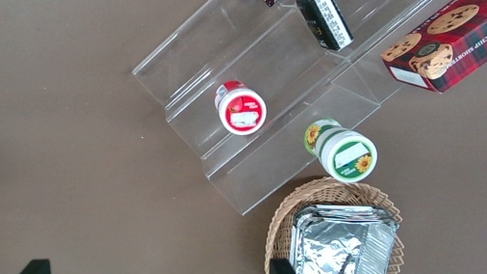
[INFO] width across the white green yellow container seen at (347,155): 0.046 m
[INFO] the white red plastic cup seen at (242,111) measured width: 0.047 m
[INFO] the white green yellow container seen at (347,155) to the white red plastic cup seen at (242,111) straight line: 0.113 m
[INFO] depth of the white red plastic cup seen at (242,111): 0.397 m
